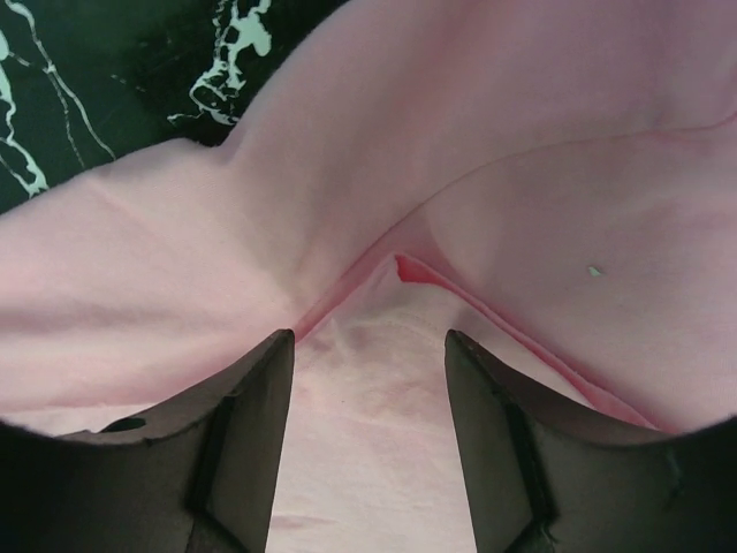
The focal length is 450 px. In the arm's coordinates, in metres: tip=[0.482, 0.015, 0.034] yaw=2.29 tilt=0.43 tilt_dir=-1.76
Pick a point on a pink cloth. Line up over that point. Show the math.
Pink cloth: pixel (518, 138)
Where the gripper would land: (372, 330)
Offset right in the picture ≈ 0.037 m
Offset up in the picture ≈ 0.066 m
Picture right, in the arm's axes = (cos(yaw), sin(yaw)) = (cos(2.29), sin(2.29)) = (-0.659, 0.752)
Picture up, in the arm's axes = (-sin(yaw), cos(yaw)) = (-0.752, -0.659)
Move = offset right × picture right + offset up × picture up = 0.037 × (-0.659, 0.752) + 0.066 × (-0.752, -0.659) = (-0.074, -0.016) m
New position = tip + move = (0.482, 0.015) + (-0.074, -0.016) = (0.408, -0.001) m
Distance to move = √((-0.074)² + (-0.016)²) = 0.076 m
Lined up before the move (within 0.02 m)? 0.076 ≥ 0.02, so no
